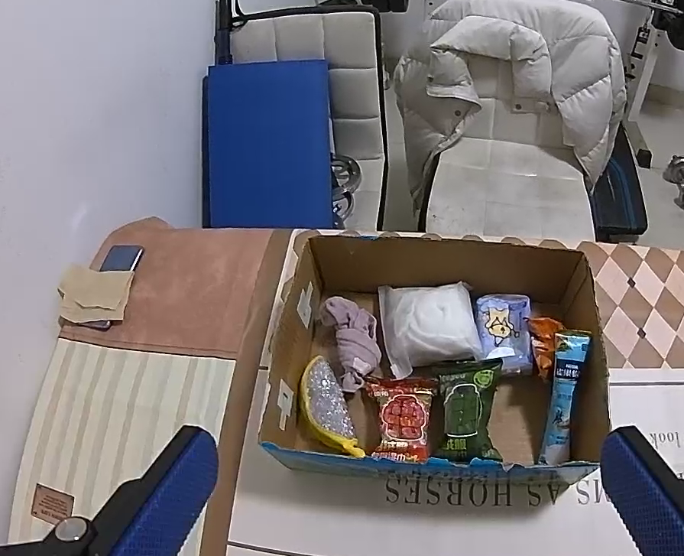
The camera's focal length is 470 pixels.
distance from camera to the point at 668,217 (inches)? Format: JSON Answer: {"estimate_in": 62.5}
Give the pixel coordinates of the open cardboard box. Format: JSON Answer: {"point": [591, 309]}
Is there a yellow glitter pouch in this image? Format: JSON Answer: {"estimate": true}
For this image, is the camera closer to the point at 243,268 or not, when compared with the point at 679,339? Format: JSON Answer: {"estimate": false}
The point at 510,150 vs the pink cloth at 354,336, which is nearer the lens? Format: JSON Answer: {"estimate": "pink cloth at 354,336"}
